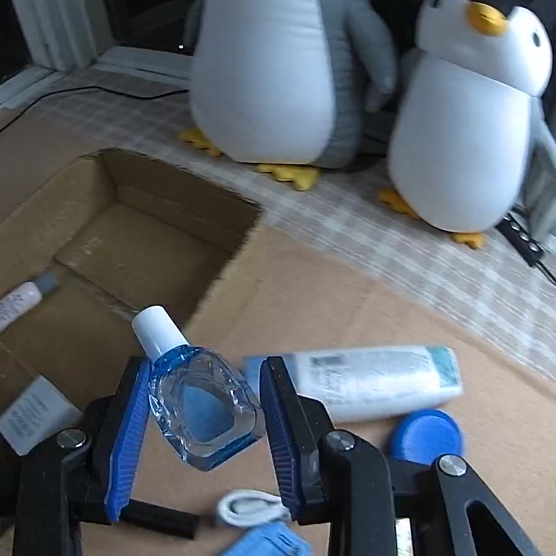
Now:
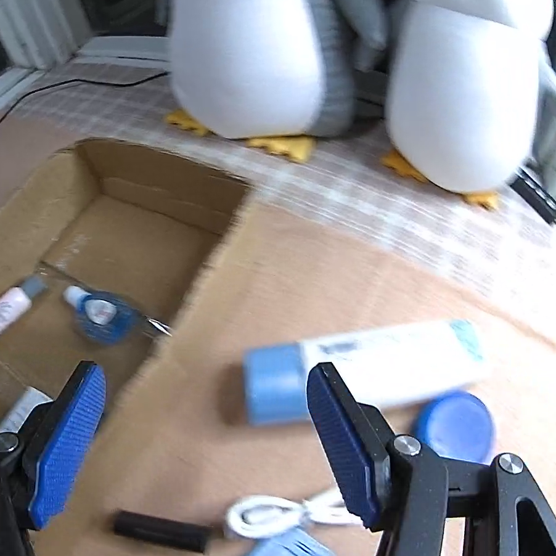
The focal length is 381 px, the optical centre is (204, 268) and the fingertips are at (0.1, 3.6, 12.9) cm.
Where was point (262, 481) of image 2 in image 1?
[252, 476]
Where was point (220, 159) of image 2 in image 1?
[230, 180]
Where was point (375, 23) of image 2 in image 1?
[387, 70]
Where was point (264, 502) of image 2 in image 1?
[251, 495]
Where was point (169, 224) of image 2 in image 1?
[179, 236]
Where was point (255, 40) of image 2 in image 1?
[275, 74]
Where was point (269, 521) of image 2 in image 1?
[255, 512]
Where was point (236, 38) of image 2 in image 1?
[257, 70]
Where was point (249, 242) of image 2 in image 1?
[253, 260]
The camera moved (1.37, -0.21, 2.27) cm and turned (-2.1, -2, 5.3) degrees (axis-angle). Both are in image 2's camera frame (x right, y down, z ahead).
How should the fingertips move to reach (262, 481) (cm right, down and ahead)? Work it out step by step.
Same point in image 1: (252, 476)
Lens distortion: significant, but it mostly cancels in the depth
With the camera's turn undone = (252, 476) rotated by (2.1, 2, -5.3) degrees = (283, 454)
Disparity in y = 454 - 481 = -27 px
Pixels from centre = 454 - 268 = 186 px
Depth = (focal length * move down - pixels from centre * move ahead) / disparity = (381 * (-0.21) - 186 * 2.27) / (-27) = (-80.01 - 422.22) / (-27) = -502.23 / (-27) = 18.6 cm
Right of the camera ~ 3.2 cm
Down from the camera ~ 11.9 cm
From the fingertips = (right, down, depth) - fingertips = (3.2, 11.9, 18.6) - (0.1, 3.6, 12.9) = (3.1, 8.3, 5.7) cm
Would the fingertips close on that exact spot? no
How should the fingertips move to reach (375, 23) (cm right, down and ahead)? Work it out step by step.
Same point in image 1: (387, 70)
Lens distortion: too large to triangulate
Depth ~ 20.9 cm
Right of the camera ~ 12.1 cm
Down from the camera ~ -17.4 cm
From the fingertips = (right, down, depth) - fingertips = (12.1, -17.4, 20.9) - (0.1, 3.6, 12.9) = (12.0, -21.0, 8.0) cm
Would the fingertips close on that exact spot? no
